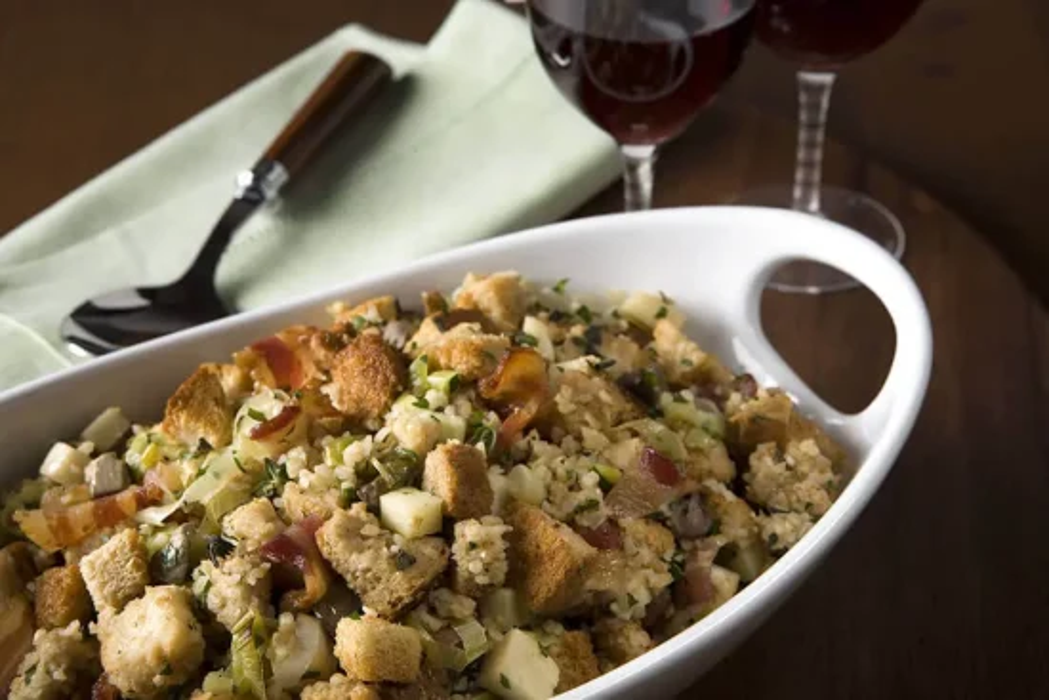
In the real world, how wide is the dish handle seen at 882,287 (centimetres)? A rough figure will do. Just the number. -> 7
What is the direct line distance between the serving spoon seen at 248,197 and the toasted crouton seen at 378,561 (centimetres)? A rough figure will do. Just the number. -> 29
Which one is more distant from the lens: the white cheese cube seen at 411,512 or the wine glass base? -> wine glass base
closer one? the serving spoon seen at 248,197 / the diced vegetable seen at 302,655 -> diced vegetable
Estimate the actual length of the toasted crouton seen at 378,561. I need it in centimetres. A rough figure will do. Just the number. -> 3
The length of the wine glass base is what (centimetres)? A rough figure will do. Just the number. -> 7
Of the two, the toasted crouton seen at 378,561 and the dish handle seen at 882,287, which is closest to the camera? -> toasted crouton
